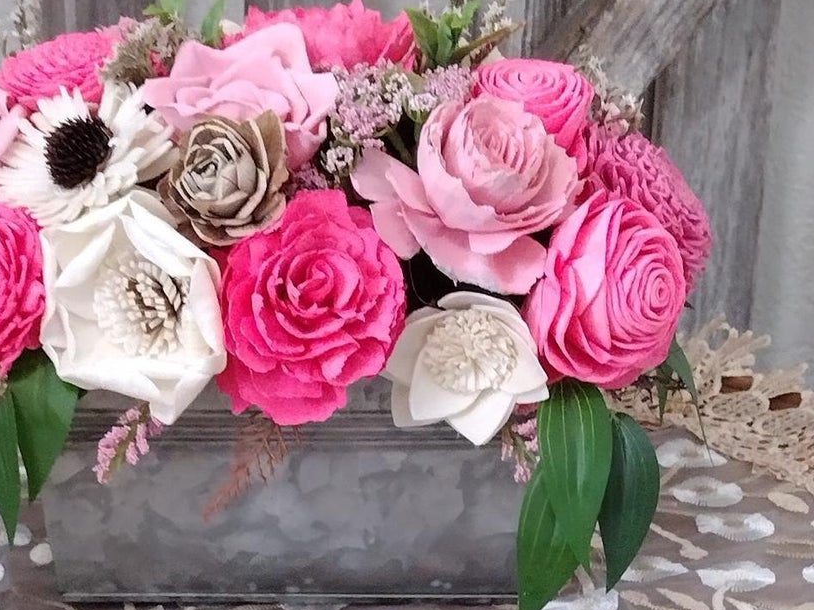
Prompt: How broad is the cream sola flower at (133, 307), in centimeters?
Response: 8.0 centimeters

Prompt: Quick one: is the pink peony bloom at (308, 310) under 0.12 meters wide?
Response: yes

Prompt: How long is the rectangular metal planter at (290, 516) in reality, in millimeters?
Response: 221 millimeters

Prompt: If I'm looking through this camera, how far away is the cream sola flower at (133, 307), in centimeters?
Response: 123.4 centimeters

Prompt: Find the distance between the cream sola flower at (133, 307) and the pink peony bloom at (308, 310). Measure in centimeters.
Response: 7.6 centimeters

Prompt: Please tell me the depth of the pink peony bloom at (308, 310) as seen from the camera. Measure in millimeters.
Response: 1222 millimeters

